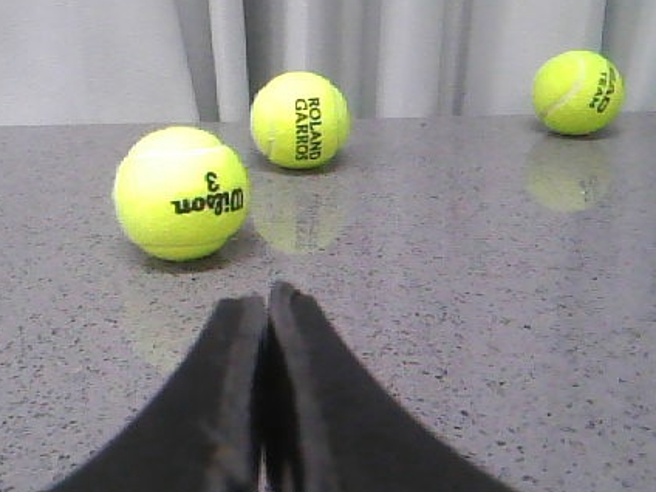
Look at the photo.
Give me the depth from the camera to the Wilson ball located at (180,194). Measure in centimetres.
35.7 cm or so.

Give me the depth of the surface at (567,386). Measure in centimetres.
30.3 cm or so.

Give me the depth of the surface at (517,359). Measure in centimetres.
31.9 cm or so.

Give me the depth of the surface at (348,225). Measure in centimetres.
44.3 cm or so.

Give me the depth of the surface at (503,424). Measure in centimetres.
28.0 cm or so.

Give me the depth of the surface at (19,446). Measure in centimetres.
26.0 cm or so.

